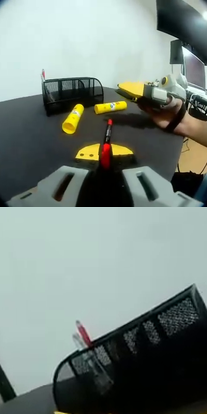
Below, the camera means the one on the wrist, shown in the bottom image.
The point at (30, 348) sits 85.3 centimetres from the camera.
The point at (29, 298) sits 80.4 centimetres from the camera.
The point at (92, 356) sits 34.7 centimetres from the camera.
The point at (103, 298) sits 67.7 centimetres from the camera.
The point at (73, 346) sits 75.8 centimetres from the camera.
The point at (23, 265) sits 78.7 centimetres from the camera.
